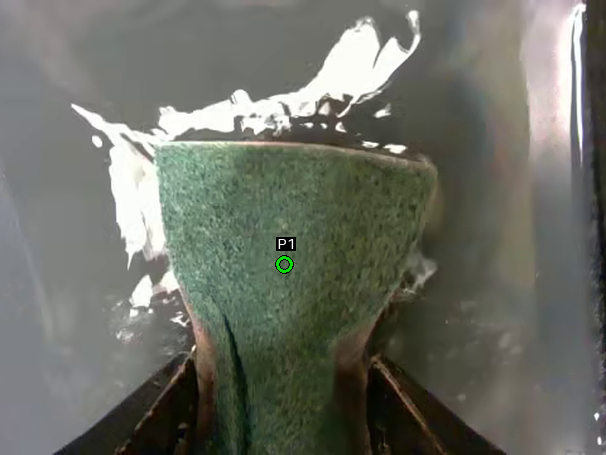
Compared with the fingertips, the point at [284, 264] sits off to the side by 0.001 metres to the right.
